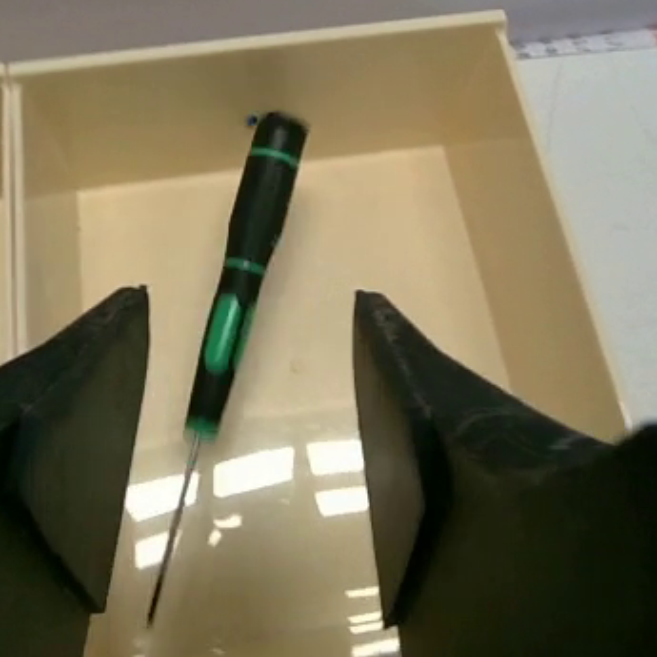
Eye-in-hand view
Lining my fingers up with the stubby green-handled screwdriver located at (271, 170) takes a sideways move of 0.4cm to the right.
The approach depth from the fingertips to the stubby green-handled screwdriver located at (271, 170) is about 7.7cm.
